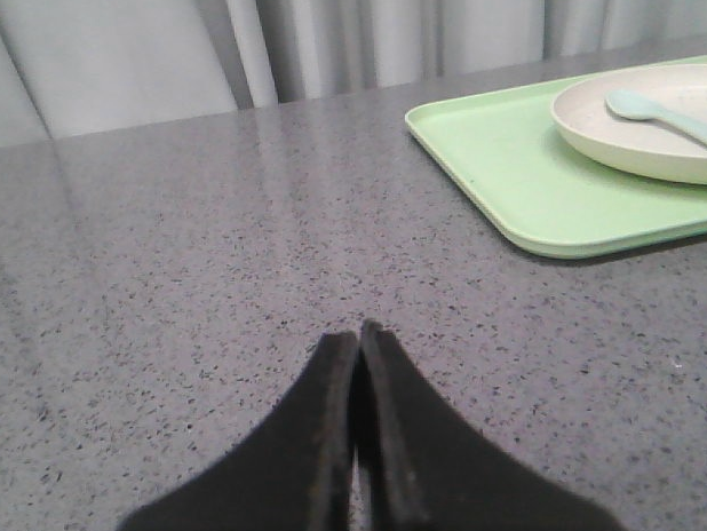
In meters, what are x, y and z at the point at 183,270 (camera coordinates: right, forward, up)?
(-0.096, 0.319, -0.003)

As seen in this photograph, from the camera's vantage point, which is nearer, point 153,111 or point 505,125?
point 505,125

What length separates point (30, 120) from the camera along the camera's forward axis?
0.57 metres

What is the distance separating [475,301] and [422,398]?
0.574 ft

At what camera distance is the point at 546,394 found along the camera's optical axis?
20.7 centimetres

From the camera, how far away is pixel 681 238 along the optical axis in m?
0.28

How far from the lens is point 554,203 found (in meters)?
0.33

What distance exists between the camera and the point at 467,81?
59.1 centimetres

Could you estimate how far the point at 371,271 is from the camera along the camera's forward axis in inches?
11.48

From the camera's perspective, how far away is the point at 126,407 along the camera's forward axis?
22.8cm

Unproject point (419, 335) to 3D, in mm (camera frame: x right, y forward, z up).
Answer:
(28, 243, -30)

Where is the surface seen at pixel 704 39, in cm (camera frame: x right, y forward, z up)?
(39.5, 62.3, 25.5)

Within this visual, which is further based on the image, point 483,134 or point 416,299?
point 483,134

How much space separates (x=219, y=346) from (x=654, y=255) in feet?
0.69

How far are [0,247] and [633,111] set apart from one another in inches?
18.34

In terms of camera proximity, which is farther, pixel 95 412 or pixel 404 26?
pixel 404 26

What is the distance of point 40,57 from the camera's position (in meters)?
0.55

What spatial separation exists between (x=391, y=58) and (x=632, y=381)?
48.3 cm

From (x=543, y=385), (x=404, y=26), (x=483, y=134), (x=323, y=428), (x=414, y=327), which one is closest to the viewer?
(x=323, y=428)

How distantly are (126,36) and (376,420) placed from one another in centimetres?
56.8

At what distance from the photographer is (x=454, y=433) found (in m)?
0.08

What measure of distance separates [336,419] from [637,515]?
126mm

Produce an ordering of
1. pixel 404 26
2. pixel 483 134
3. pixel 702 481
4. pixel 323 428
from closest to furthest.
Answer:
pixel 323 428 → pixel 702 481 → pixel 483 134 → pixel 404 26
